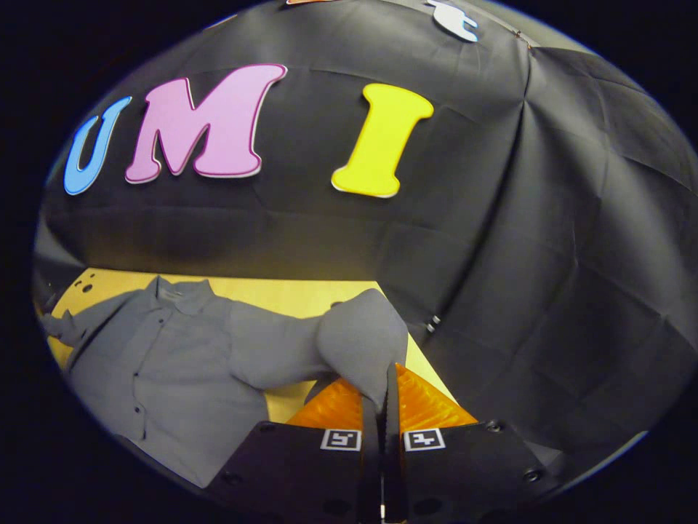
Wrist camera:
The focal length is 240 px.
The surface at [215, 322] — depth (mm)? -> 429 millimetres
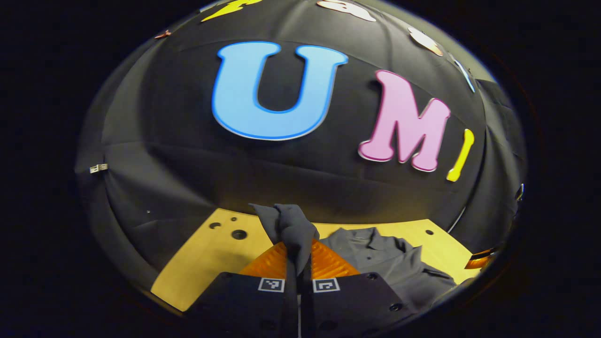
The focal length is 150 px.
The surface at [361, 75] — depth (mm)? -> 296 millimetres
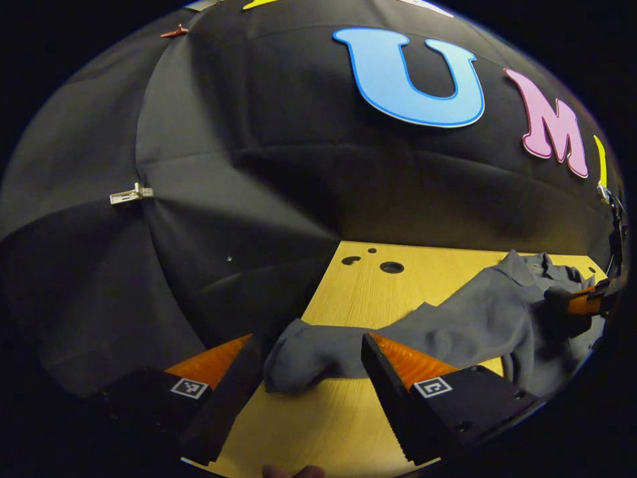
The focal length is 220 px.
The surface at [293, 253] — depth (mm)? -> 542 millimetres
